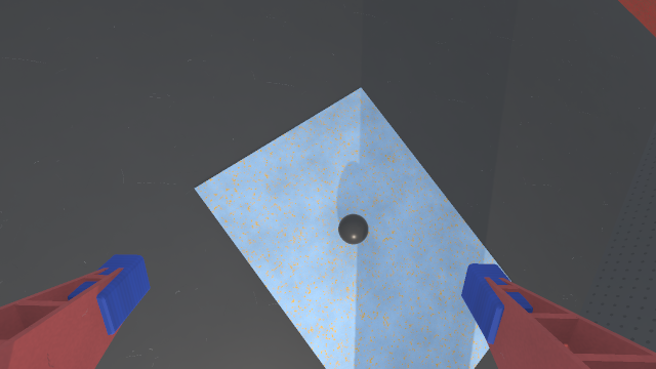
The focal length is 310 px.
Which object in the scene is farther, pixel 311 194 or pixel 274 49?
pixel 274 49

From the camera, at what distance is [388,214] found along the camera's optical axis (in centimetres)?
47.8

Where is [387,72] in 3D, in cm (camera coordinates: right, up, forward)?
(10.8, 20.2, 55.1)

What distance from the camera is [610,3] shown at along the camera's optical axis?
31.96 inches

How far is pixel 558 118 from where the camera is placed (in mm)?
642

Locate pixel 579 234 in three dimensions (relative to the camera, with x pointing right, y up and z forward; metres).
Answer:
(0.473, -0.093, 0.576)

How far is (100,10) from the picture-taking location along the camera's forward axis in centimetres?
43.9

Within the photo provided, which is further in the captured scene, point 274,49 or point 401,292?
point 274,49

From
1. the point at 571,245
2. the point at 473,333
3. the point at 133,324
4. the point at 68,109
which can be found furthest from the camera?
the point at 571,245

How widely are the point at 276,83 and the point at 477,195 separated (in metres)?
0.389

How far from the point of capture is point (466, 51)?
61.9 centimetres

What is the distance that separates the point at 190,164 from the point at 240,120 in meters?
0.096

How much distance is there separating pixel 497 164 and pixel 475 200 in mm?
93

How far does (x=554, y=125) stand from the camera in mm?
633

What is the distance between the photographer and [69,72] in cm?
40.7

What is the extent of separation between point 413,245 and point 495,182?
0.210m

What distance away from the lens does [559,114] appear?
2.119ft
